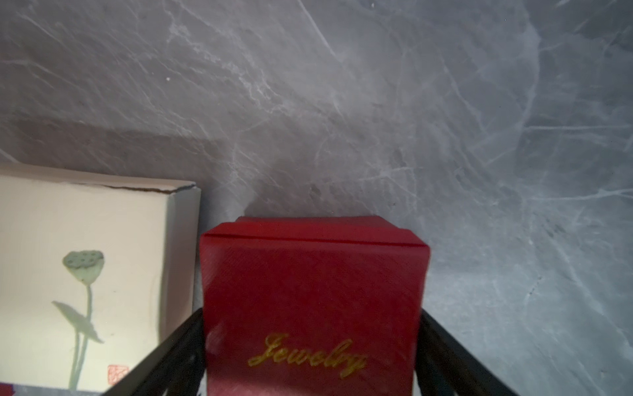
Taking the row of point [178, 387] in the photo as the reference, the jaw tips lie above it.
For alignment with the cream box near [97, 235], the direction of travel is left.
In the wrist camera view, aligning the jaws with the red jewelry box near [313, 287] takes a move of 0.1 cm to the right and 2.1 cm up.
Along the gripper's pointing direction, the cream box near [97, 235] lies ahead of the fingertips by 1.0 cm.
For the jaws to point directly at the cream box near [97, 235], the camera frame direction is up.
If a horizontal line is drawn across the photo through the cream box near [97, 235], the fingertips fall below it.
